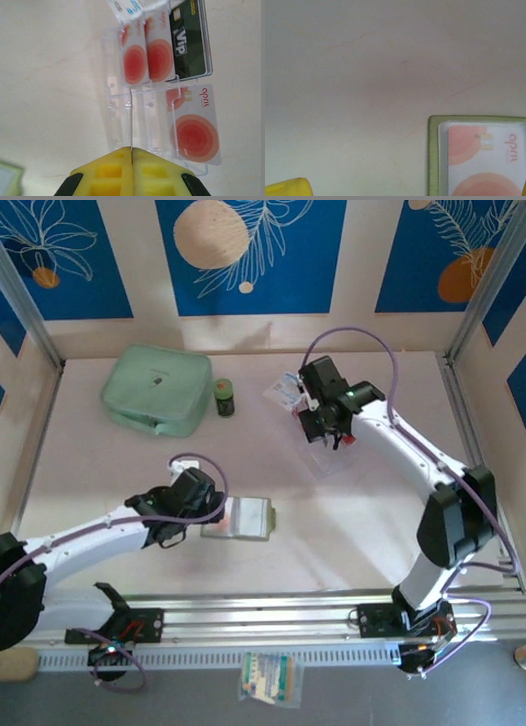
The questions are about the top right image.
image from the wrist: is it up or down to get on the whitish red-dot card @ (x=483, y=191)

Down

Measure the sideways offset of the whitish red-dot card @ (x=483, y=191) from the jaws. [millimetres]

Right: 46 mm

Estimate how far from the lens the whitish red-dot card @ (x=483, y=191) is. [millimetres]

Approximately 142 mm

